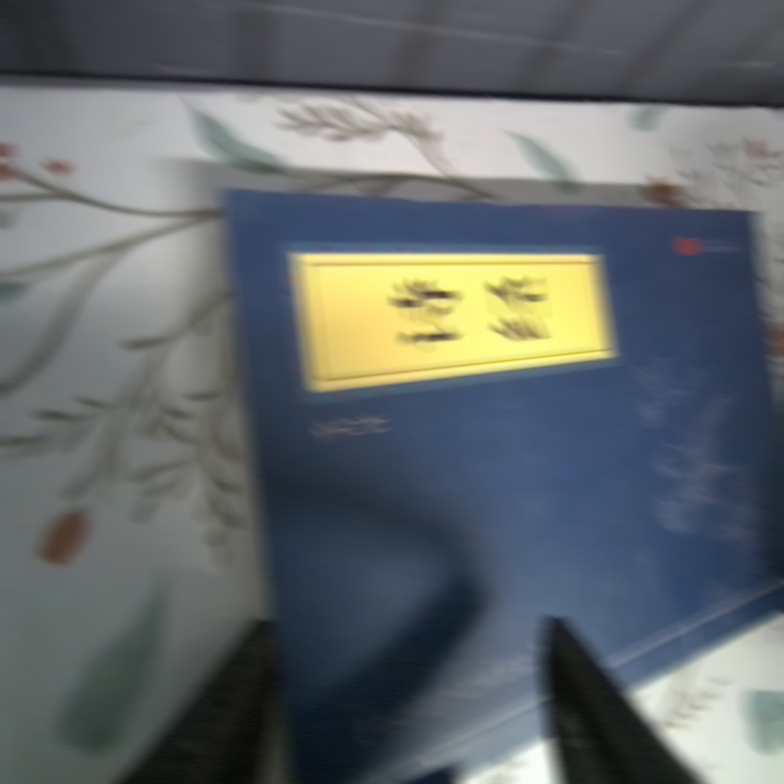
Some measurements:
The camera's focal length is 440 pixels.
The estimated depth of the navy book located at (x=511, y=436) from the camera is 11.6 cm.
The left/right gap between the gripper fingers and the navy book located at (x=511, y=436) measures 2.8 cm to the right.
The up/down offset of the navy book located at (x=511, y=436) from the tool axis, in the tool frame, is 2.6 cm up.
